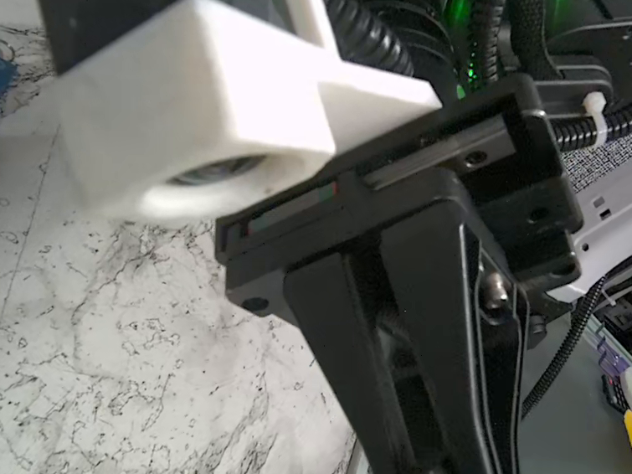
am i right that the point at (579, 407) is further from camera than the point at (204, 64)
Format: JSON
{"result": true}
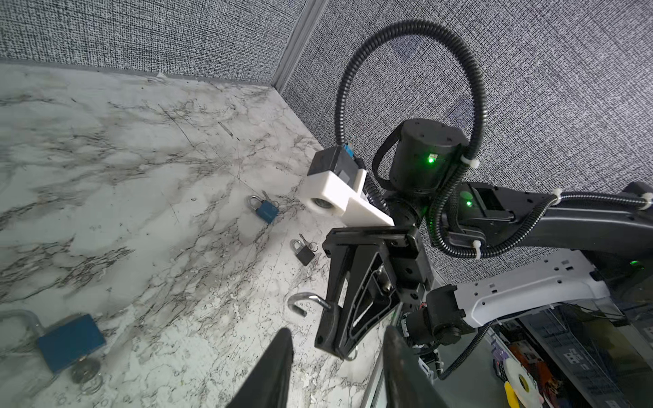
am i right that the point at (101, 235) is further from camera than the point at (223, 187)
Format: JSON
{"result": false}
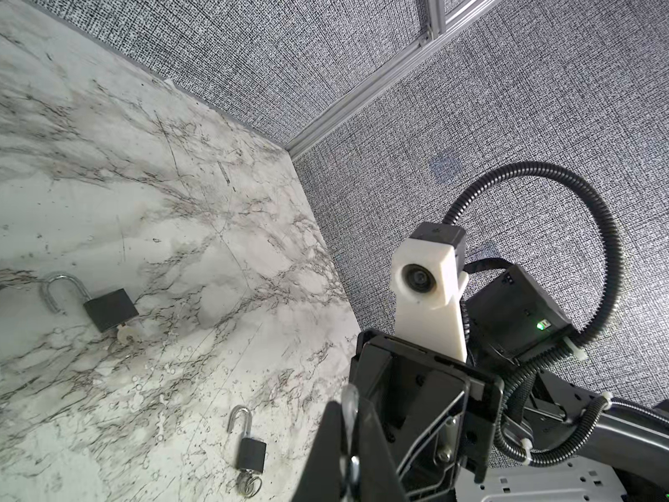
am i right that the point at (65, 318) is further from camera than the point at (116, 36)
Format: JSON
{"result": false}
